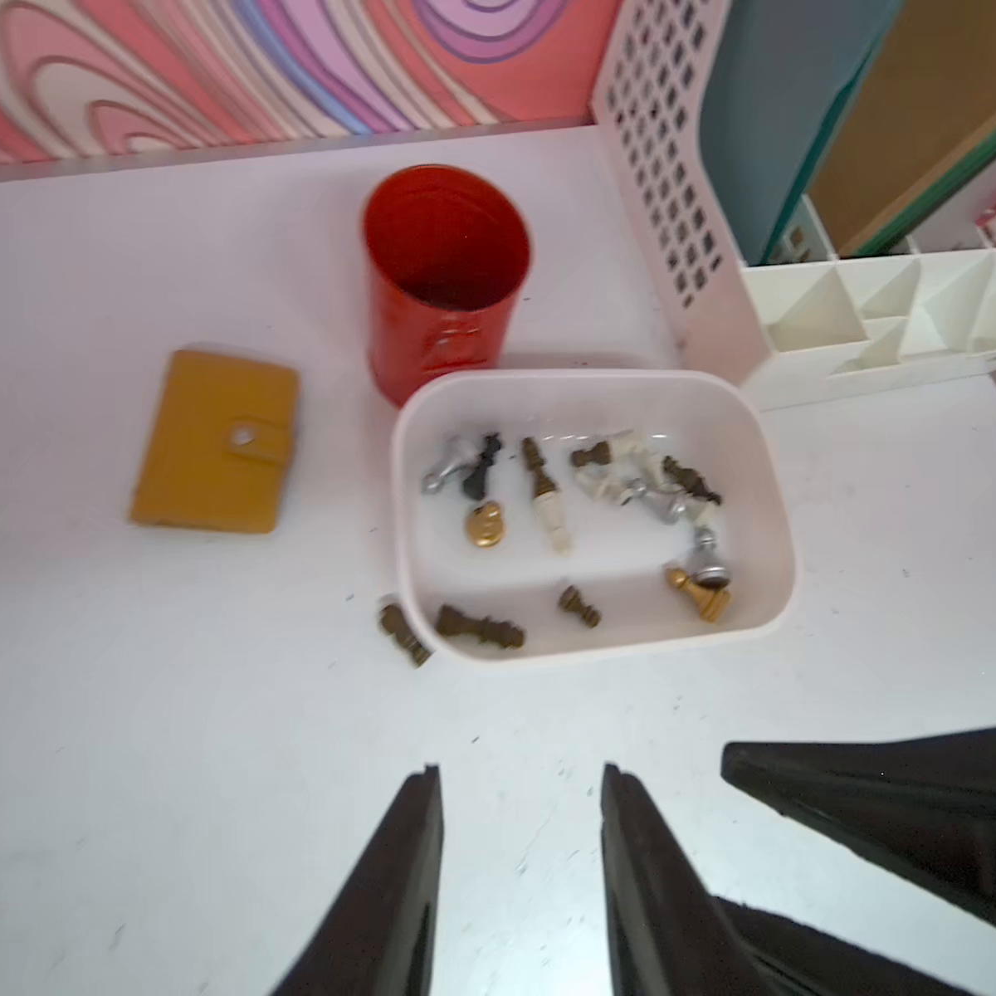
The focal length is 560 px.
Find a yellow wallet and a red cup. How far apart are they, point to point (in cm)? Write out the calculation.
Yellow wallet: at (217, 461), depth ≈ 33.5 cm
Red cup: at (444, 230), depth ≈ 35.2 cm
Gap in the image plane ≈ 19.2 cm
Depth gap = 35.2 - 33.5 = 1.7 cm
Distance = √(gap in the image plane² + depth gap²) = √(19.2² + 1.7²) = 19.3 cm
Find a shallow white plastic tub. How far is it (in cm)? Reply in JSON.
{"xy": [688, 409], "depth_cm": 40.2}
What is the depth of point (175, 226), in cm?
40.0
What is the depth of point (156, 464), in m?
0.328
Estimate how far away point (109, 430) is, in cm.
34.4
